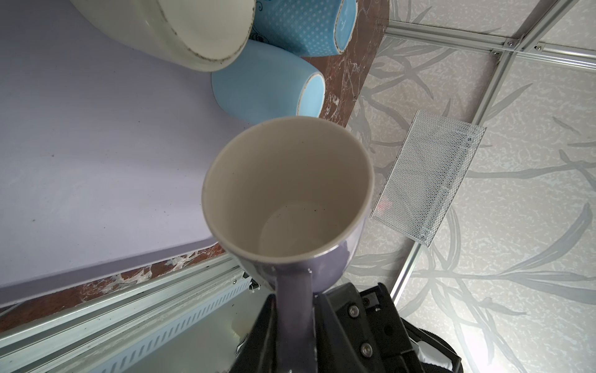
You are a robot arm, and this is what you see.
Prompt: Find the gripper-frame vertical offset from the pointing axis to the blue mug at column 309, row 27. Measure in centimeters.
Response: up 12.5

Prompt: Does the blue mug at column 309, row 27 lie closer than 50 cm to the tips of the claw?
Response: Yes.

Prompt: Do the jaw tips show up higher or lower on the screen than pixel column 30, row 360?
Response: Higher.

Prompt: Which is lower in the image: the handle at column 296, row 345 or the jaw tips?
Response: The handle at column 296, row 345.

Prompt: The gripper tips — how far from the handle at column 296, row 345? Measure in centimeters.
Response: 2.1

